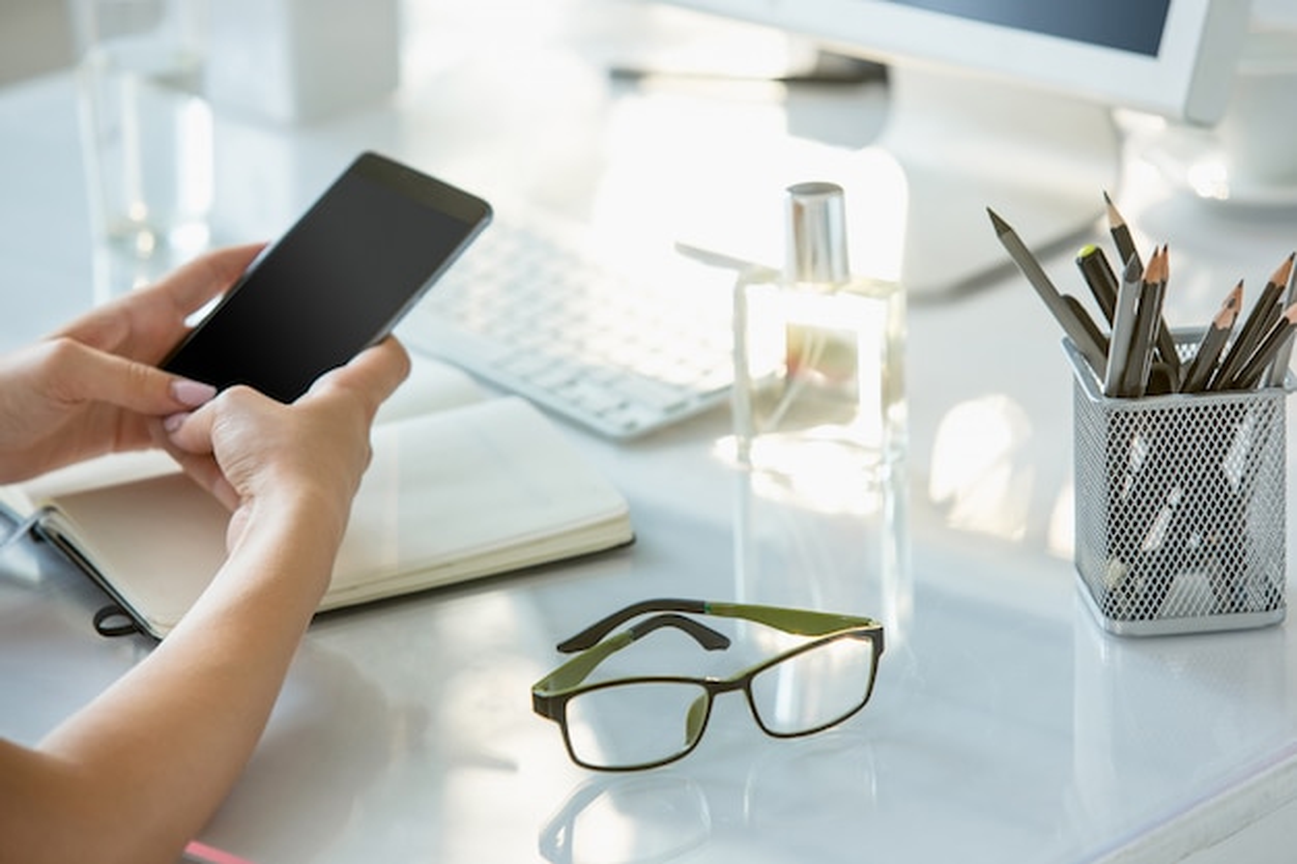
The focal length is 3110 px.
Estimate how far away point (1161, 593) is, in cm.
113.8
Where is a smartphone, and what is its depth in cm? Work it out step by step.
Pixel: (332, 278)
Edges: (191, 378), (452, 187)
Size in pixels = √((452 - 191)² + (378 - 187)²) = 323 px
Real size ≈ 13.3 cm
Distance from the camera = focal length · real size / size in pixels = 3110 · 13.3 / 323 = 128.1 cm
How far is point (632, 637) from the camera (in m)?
1.13
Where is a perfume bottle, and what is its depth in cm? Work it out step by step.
Pixel: (819, 353)
Edges: (817, 183), (821, 471)
Size in pixels = √((821 - 817)² + (471 - 183)²) = 288 px
Real size ≈ 11.9 cm
Distance from the camera = focal length · real size / size in pixels = 3110 · 11.9 / 288 = 128.5 cm
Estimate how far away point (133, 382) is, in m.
1.23
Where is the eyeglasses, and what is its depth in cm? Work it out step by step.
Pixel: (686, 703)
Edges: (533, 707), (881, 653)
Size in pixels = √((881 - 533)² + (707 - 653)²) = 352 px
Real size ≈ 12.6 cm
Distance from the camera = focal length · real size / size in pixels = 3110 · 12.6 / 352 = 111.3 cm
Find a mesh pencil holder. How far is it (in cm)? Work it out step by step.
Pixel: (1179, 506)
Edges: (1177, 336), (1202, 630)
Size in pixels = √((1202 - 1177)² + (630 - 336)²) = 295 px
Real size ≈ 10.7 cm
Distance from the camera = focal length · real size / size in pixels = 3110 · 10.7 / 295 = 112.8 cm
